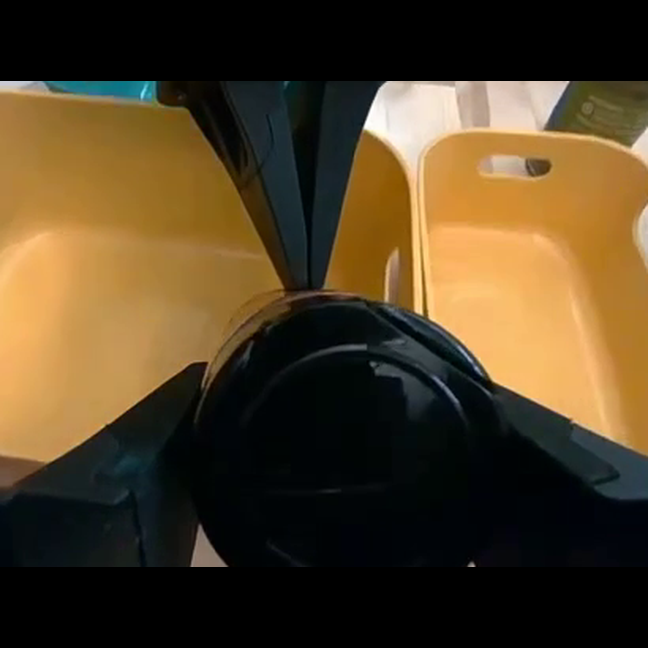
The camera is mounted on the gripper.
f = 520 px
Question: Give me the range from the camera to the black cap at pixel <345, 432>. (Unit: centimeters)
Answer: 7.5 cm

